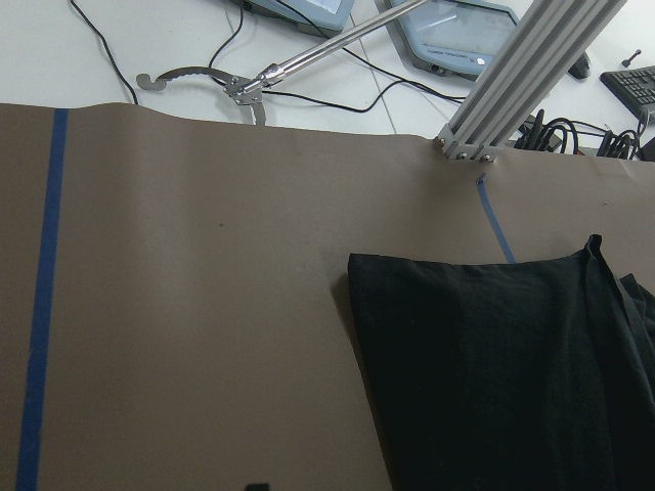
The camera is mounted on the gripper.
Point (x=392, y=233) lies at roughly 17.2 in from the camera.
The additional distance from the camera to point (x=618, y=45), beyond point (x=313, y=473), is 32.8 in.
The z-distance from the camera to point (x=308, y=435) is 12.4 in.
Point (x=456, y=154) has a depth from the camera of 20.2 in.
Point (x=201, y=147) lies at roughly 16.5 in from the camera.
The estimated depth of point (x=242, y=274) from the camera is 14.3 in.
